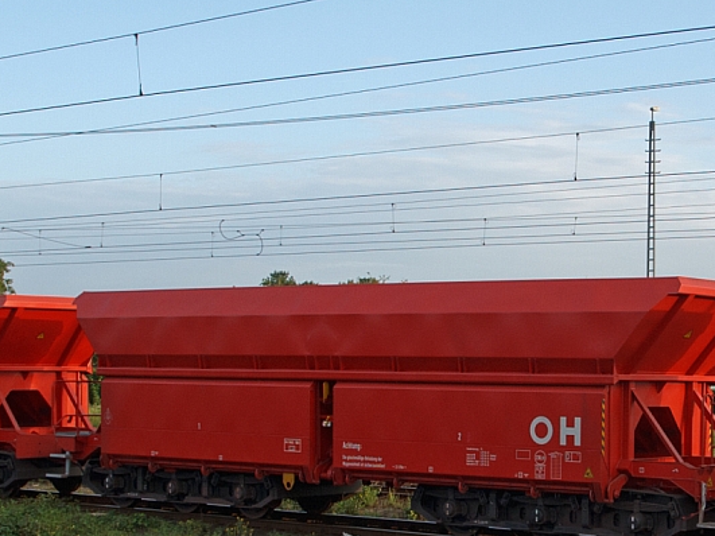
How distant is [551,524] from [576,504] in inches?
19.6

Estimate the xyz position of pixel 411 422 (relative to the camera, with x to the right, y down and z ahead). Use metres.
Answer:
(0.69, 2.00, 15.50)

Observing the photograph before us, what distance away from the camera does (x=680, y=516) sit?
14.4 m

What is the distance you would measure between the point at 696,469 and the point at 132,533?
724cm

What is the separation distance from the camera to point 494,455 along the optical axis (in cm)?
1492

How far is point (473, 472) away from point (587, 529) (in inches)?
59.9

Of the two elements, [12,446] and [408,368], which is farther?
[12,446]

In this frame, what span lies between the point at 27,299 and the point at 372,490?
21.7 feet

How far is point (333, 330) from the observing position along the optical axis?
630 inches

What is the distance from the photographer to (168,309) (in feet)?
57.0

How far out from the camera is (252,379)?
16.8 m

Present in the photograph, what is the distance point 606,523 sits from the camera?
14.8 meters

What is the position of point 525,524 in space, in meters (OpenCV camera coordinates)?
(2.11, 3.25, 15.27)

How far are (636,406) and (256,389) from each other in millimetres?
5125

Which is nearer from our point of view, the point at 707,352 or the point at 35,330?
the point at 707,352

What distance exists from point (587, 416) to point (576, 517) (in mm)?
1427

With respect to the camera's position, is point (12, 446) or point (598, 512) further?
point (12, 446)

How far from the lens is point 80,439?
61.1ft

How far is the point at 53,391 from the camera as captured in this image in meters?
21.2

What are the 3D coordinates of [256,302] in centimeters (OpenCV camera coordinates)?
(-143, 49, 1672)

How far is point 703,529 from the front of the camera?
602 inches
